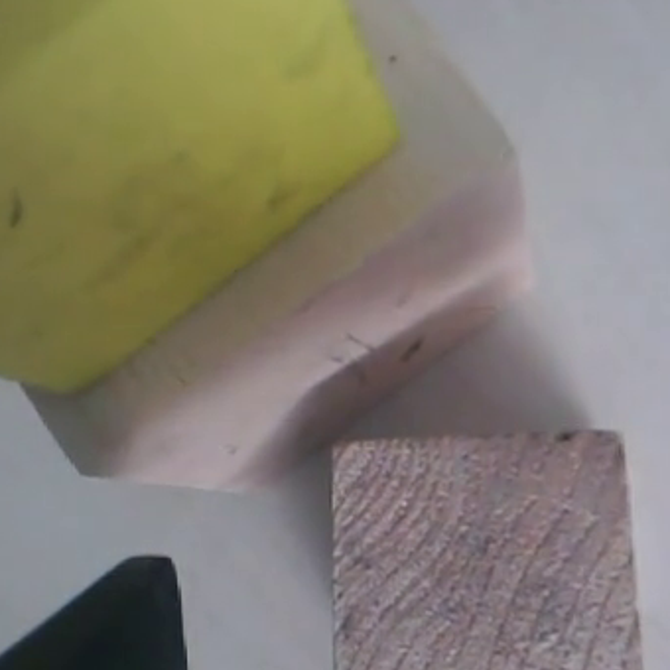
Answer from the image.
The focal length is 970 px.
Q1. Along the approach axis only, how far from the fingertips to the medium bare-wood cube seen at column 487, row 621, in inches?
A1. 1.1 inches

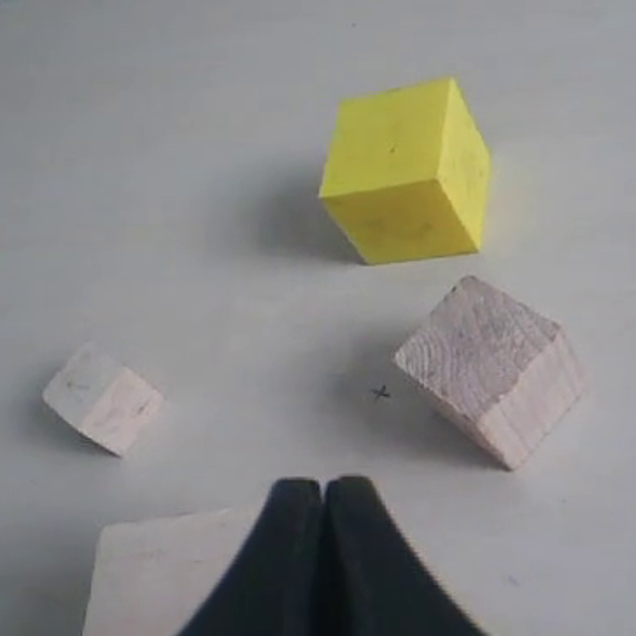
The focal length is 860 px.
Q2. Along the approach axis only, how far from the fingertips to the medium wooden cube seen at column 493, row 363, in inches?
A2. 7.8 inches

